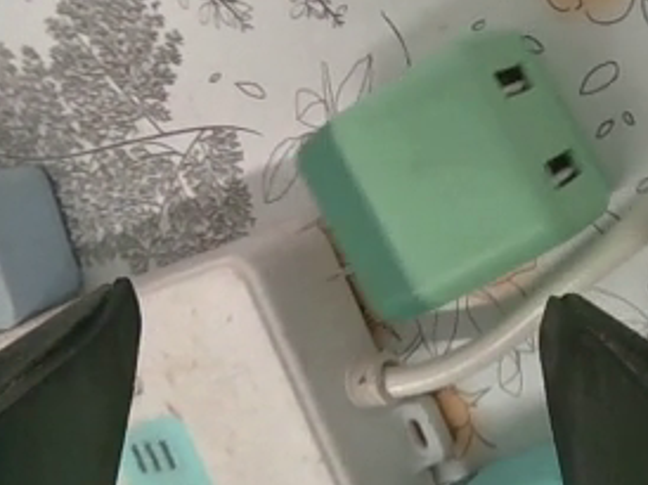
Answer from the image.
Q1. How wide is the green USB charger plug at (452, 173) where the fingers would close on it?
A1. 0.050 m

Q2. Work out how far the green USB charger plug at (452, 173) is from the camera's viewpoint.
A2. 0.162 m

